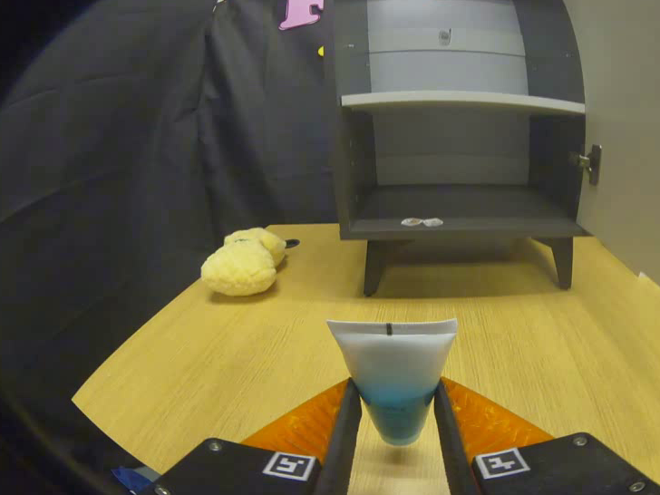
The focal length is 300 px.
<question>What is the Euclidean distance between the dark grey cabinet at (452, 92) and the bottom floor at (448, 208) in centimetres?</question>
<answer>19.9</answer>
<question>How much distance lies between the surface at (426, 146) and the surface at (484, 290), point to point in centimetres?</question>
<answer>34.1</answer>
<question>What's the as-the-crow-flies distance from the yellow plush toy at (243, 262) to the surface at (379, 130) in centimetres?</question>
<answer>37.8</answer>
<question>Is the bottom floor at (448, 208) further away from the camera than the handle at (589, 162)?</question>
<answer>Yes</answer>
